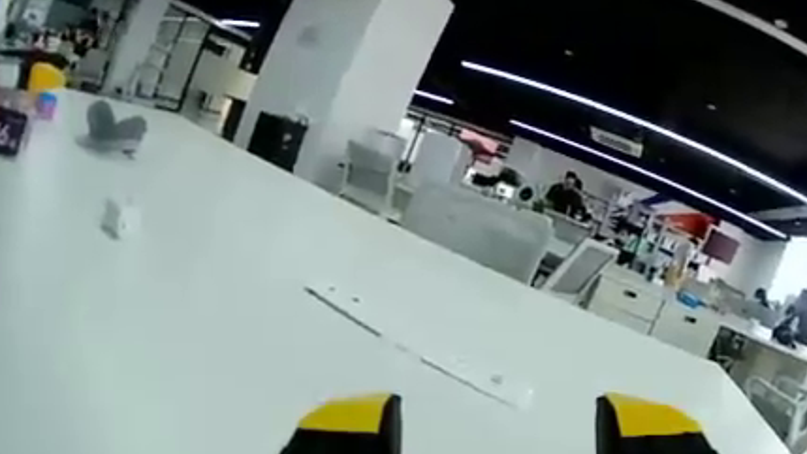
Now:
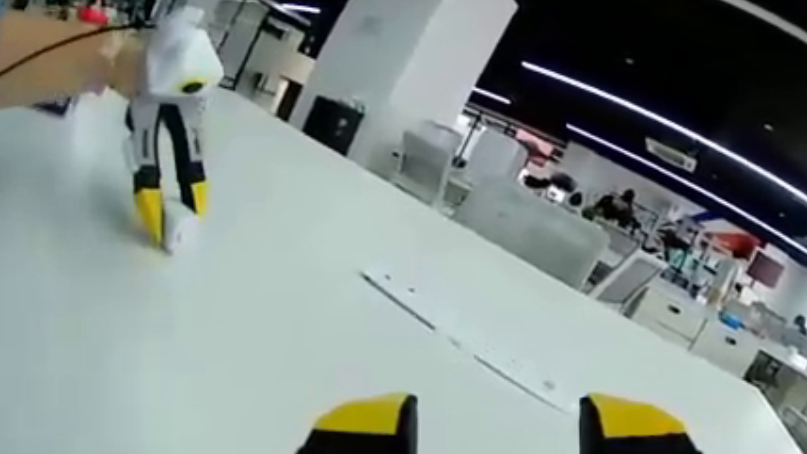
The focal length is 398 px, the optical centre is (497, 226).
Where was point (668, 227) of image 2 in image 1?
[620, 213]
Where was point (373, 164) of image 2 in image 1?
[319, 178]
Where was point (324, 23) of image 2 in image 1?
[263, 37]
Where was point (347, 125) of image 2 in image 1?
[291, 139]
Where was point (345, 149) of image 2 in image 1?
[290, 165]
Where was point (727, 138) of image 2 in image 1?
[672, 121]
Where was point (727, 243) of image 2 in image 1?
[680, 224]
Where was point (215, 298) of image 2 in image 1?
[169, 325]
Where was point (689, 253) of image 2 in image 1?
[643, 237]
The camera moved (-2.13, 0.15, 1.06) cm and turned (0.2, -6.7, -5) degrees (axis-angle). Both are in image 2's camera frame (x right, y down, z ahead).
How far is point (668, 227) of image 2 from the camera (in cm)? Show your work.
In image 1: (620, 213)
Lens distortion: too large to triangulate
Depth ≈ 447.7 cm
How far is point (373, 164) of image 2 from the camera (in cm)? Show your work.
In image 1: (319, 178)
Lens distortion: too large to triangulate
Depth ≈ 303.2 cm
